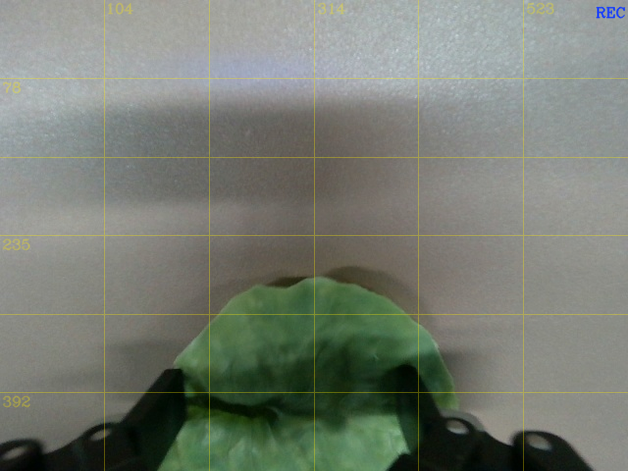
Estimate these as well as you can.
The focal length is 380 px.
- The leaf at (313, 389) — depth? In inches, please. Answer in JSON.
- {"value_in": 5.4}
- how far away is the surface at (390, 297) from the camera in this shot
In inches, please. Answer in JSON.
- {"value_in": 5.3}
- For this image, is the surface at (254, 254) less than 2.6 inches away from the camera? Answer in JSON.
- {"value": false}
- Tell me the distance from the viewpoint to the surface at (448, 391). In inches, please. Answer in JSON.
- {"value_in": 5.4}
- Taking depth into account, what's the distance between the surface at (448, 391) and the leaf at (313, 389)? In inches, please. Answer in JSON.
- {"value_in": 1.9}
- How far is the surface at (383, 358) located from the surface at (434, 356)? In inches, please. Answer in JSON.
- {"value_in": 0.8}
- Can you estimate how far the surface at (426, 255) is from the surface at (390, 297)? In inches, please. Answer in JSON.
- {"value_in": 0.8}
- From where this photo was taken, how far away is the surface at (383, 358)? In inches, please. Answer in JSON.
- {"value_in": 5.1}
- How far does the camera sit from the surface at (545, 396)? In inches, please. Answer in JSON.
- {"value_in": 5.7}
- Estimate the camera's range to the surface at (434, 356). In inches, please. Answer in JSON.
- {"value_in": 5.3}
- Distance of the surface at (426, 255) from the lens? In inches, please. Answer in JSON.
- {"value_in": 5.1}
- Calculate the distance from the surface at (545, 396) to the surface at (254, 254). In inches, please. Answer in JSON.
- {"value_in": 4.8}
